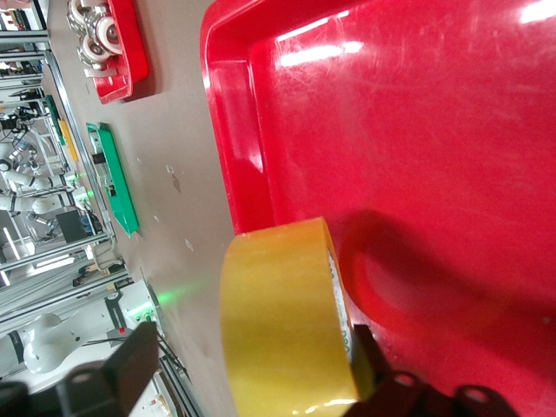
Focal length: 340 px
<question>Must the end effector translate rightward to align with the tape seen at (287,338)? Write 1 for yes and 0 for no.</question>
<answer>1</answer>
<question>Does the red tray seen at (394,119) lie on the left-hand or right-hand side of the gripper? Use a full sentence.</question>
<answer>Relative to my fingers, the red tray seen at (394,119) is on my right.</answer>
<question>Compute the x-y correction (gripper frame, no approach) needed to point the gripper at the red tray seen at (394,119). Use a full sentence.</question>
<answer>The in-plane displacement from the gripper axis to the red tray seen at (394,119) amounts to 6.6 cm right and 10.3 cm up.</answer>
